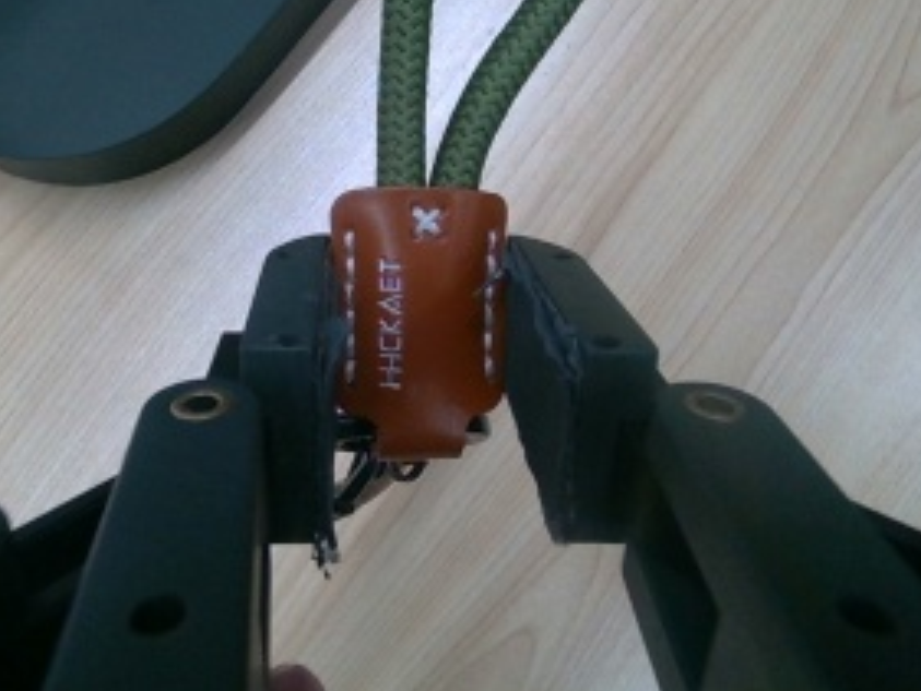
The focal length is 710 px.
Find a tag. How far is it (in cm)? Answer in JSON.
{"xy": [414, 234], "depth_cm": 9.2}
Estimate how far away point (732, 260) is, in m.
0.242
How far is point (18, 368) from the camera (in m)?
0.249
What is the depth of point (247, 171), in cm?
25.3
